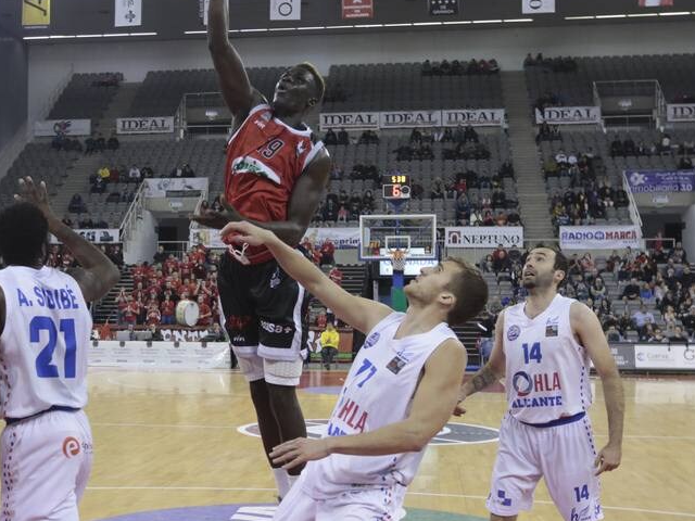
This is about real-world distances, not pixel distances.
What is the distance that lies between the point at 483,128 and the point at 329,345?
50.1 feet

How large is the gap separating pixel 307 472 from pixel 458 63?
123 ft

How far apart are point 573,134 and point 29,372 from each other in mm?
35813

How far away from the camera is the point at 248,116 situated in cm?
530

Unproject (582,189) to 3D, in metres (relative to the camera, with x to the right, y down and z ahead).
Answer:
(7.41, -2.26, 33.62)

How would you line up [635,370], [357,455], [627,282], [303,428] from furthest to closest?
[627,282], [635,370], [303,428], [357,455]

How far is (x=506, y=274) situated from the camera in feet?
96.0

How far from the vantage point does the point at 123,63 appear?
134ft

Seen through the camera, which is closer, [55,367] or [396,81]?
[55,367]

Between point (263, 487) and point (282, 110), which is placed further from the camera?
point (263, 487)

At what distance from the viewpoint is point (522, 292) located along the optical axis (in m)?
27.2

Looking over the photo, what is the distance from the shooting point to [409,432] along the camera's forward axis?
3.59 meters

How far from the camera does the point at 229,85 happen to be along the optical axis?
5189 millimetres

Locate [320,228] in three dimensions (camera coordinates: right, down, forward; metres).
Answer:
(-0.86, -0.99, 31.27)

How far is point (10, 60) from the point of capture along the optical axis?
38.1 meters

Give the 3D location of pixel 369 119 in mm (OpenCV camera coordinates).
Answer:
(770, -5281, 38411)

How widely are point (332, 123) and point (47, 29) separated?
11566 mm

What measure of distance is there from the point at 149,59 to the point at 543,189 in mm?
16740

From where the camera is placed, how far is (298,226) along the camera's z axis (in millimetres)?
4905

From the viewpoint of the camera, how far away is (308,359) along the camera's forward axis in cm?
2656

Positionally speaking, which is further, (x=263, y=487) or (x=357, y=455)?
(x=263, y=487)

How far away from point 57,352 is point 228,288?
4.87 ft

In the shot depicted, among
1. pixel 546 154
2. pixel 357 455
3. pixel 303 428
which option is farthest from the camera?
pixel 546 154
